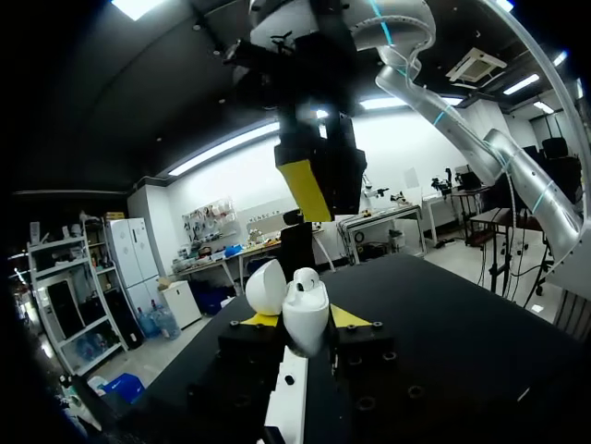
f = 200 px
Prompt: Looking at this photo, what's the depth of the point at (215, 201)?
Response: 321.7 cm.

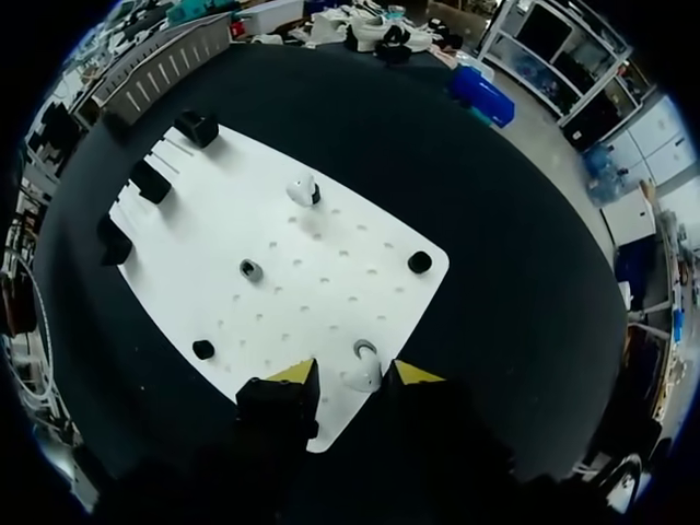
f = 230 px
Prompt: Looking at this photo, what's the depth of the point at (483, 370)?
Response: 13.9 cm.

